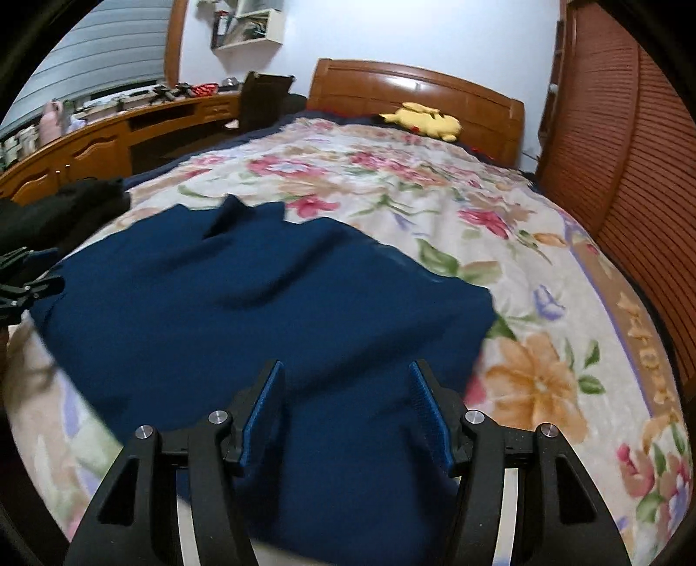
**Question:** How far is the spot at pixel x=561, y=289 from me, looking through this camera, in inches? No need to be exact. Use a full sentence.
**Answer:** The range from the camera to the spot at pixel x=561, y=289 is 12 inches.

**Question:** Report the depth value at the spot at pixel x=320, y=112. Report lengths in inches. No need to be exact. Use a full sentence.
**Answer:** Relative to the camera, the spot at pixel x=320, y=112 sits at a depth of 53 inches.

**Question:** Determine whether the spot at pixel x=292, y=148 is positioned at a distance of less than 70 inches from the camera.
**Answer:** Yes

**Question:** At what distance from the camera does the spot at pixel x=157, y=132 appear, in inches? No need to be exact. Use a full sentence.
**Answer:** The spot at pixel x=157, y=132 appears at a camera distance of 37 inches.

